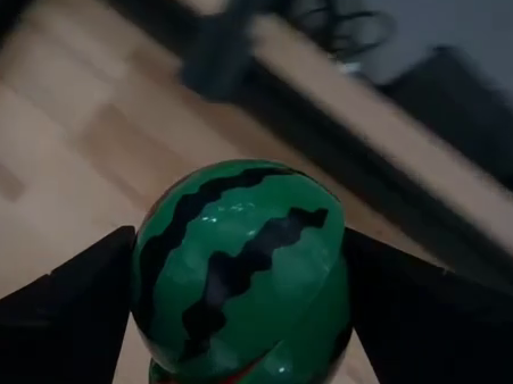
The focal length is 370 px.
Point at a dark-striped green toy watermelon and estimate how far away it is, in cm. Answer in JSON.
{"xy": [241, 301], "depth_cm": 7.2}
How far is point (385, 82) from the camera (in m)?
0.175
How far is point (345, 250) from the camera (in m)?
0.097
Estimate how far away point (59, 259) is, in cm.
18.6
